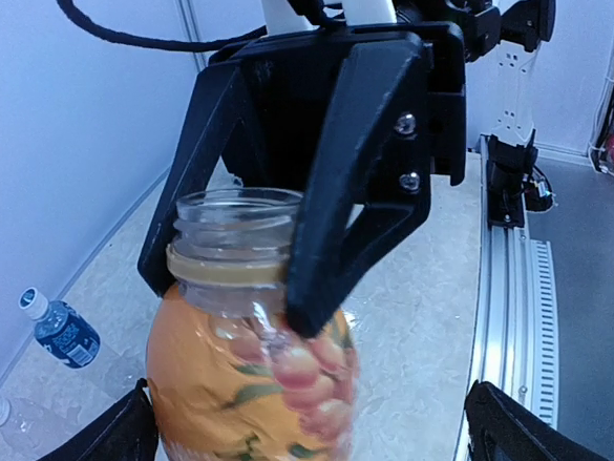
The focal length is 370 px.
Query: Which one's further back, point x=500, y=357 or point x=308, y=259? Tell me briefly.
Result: I'd go with point x=500, y=357.
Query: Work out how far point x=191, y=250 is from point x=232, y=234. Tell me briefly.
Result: Straight line: 12 millimetres.
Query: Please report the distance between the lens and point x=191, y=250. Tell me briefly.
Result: Somewhere near 83 millimetres.
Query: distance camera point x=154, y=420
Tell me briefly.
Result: Somewhere near 89 millimetres.
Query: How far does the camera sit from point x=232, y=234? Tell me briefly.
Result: I'd say 80 millimetres.
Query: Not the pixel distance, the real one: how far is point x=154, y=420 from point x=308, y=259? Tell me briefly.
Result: They're about 66 millimetres apart.
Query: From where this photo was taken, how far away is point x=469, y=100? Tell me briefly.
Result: Roughly 763 millimetres from the viewpoint.
